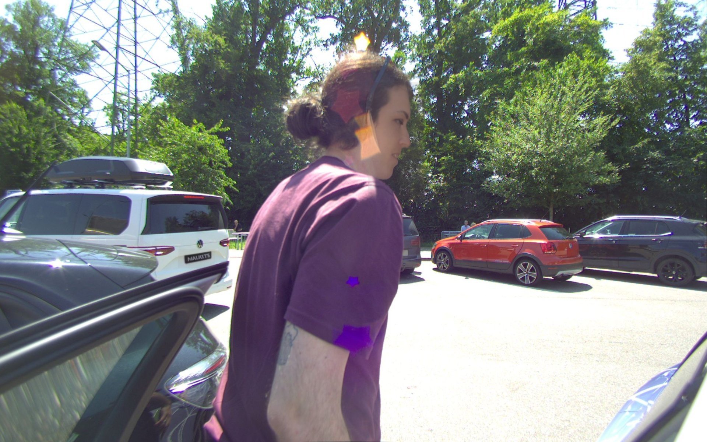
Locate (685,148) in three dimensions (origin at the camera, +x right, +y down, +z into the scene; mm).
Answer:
(17410, -3362, 18888)

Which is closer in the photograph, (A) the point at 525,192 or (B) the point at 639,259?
(B) the point at 639,259

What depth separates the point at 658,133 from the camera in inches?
812

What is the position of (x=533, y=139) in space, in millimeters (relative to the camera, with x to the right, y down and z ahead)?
(8530, -3440, 16909)

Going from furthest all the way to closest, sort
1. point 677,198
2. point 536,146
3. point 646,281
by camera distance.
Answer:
point 677,198 > point 536,146 > point 646,281

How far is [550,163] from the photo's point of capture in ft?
53.7

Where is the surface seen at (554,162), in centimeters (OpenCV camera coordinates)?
(964, -246, 1712)

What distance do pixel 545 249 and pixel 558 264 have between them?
1.32 ft

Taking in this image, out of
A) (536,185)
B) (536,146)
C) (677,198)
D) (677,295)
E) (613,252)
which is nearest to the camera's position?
(677,295)

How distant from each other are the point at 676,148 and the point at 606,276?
15.6 metres

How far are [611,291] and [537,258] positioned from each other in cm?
148

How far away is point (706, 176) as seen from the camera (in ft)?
68.7

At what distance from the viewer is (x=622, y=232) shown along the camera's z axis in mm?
9289

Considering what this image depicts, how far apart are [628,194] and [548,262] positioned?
65.7ft

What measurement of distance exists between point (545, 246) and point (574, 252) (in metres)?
0.80

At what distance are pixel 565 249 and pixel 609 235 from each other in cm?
240

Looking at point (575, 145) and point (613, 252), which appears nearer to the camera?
point (613, 252)

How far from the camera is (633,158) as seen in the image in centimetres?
1977

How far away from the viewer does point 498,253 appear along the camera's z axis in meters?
8.94

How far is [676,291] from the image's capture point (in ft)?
24.8

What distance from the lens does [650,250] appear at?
877 centimetres

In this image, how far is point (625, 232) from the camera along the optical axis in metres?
9.27
